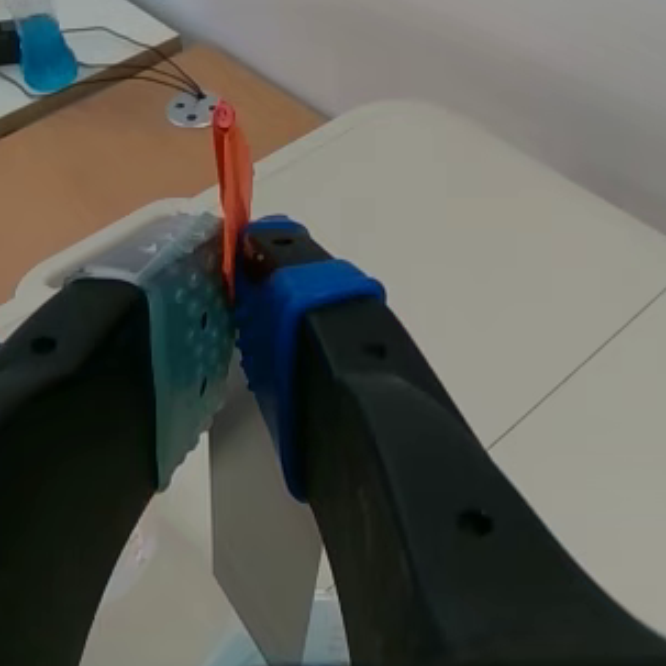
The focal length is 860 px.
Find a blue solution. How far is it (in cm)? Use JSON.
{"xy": [49, 62], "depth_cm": 106.9}
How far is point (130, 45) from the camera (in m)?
1.139
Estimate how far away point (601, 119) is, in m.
0.732
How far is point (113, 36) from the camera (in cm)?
115.8
